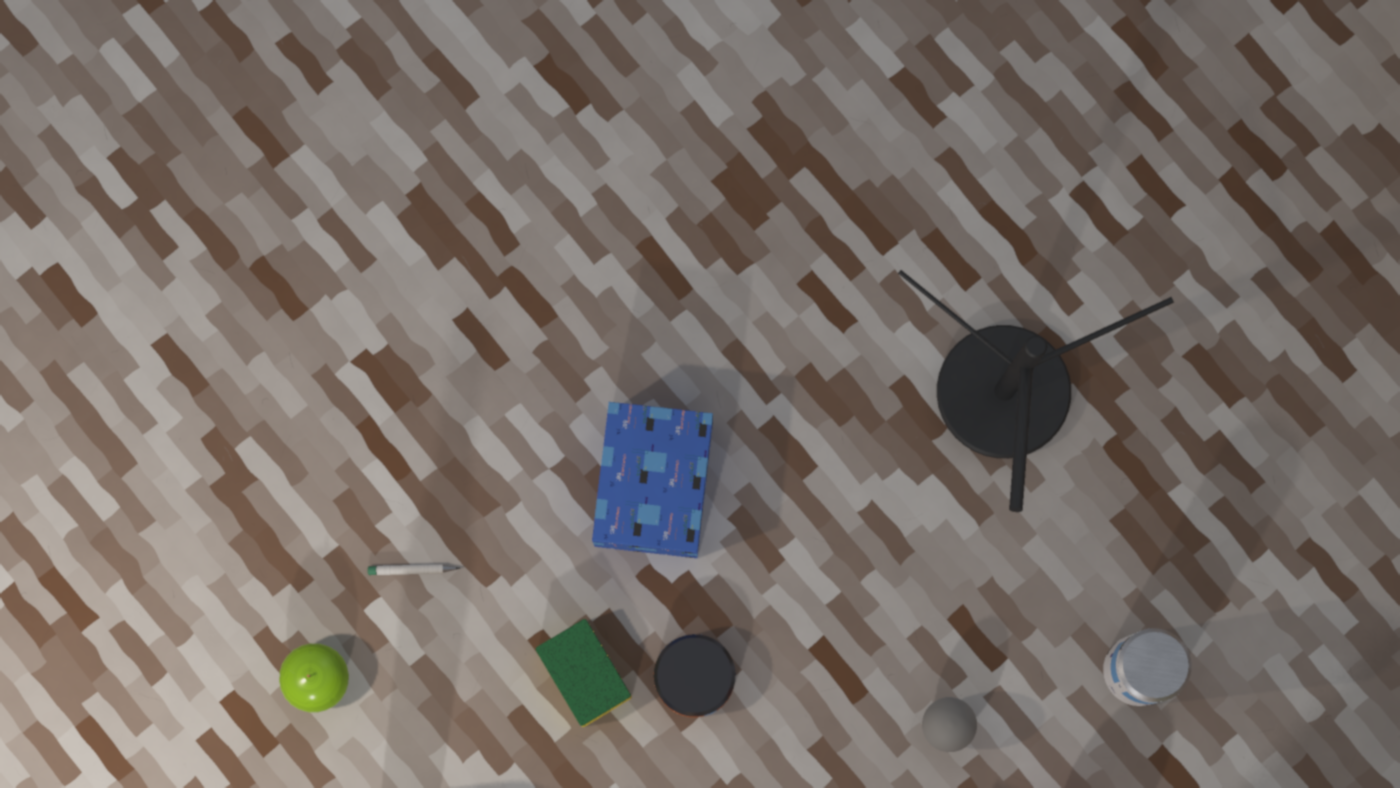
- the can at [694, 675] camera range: 2.76 m
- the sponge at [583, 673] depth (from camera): 2.76 m
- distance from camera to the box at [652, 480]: 2.75 m
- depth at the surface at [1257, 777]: 2.78 m
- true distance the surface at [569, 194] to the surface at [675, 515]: 0.38 m
